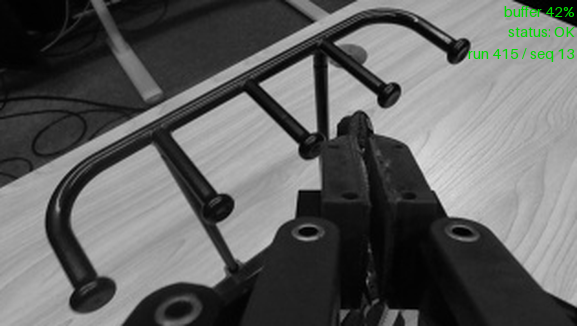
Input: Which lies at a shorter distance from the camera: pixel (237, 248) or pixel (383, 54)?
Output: Pixel (237, 248).
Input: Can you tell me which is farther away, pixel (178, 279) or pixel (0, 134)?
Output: Pixel (0, 134).
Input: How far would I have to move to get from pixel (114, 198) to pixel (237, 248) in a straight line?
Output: 0.135 metres.
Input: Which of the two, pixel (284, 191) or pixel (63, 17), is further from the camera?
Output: Pixel (63, 17).
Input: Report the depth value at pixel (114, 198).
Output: 0.390 metres.
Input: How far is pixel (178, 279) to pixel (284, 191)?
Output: 0.115 metres.
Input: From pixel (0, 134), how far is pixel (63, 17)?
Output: 0.587 metres.
